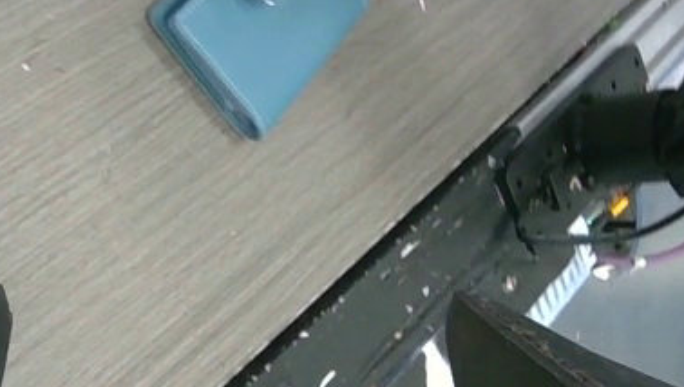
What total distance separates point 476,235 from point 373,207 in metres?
0.092

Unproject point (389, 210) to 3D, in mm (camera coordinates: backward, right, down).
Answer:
(-452, 26, 10)

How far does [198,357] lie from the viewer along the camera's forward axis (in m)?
0.360

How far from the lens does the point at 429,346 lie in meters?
0.464

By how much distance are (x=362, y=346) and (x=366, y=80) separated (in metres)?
0.147

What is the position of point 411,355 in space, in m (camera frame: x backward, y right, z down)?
(-0.456, 0.038, 0.093)

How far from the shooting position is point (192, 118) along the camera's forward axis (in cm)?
36.2

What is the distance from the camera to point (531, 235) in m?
0.526

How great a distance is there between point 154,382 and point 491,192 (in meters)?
0.261

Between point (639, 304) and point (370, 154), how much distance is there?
0.998 feet

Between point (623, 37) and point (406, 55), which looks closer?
point (406, 55)

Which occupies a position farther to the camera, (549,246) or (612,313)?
(612,313)

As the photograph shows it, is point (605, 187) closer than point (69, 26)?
No

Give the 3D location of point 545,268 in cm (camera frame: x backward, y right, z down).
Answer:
(-54.9, 13.5, 5.1)

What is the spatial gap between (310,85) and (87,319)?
6.68 inches

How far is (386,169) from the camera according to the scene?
0.451 metres

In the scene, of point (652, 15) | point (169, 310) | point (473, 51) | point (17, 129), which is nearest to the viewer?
point (17, 129)

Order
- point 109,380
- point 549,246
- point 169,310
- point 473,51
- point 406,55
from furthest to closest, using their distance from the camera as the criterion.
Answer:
1. point 549,246
2. point 473,51
3. point 406,55
4. point 169,310
5. point 109,380

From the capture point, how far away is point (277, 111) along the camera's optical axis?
1.233 ft

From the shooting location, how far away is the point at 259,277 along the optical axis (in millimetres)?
386

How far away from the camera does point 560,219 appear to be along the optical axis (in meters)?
0.548

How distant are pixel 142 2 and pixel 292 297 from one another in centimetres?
16.3

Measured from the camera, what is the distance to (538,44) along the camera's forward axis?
0.559 meters
